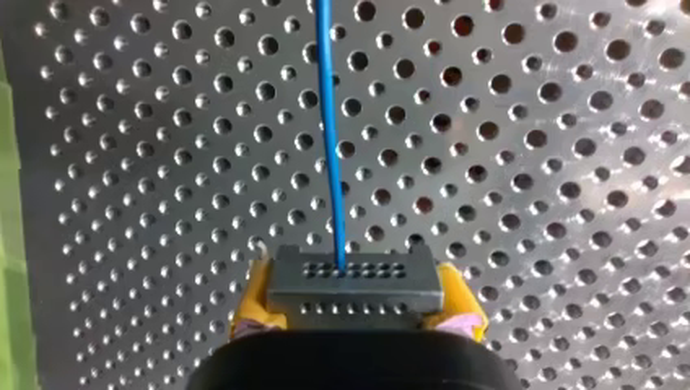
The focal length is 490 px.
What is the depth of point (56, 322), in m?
0.306
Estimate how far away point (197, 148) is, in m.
0.240
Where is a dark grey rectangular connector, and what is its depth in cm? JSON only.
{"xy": [376, 296], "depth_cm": 11.4}
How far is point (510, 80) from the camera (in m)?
0.204
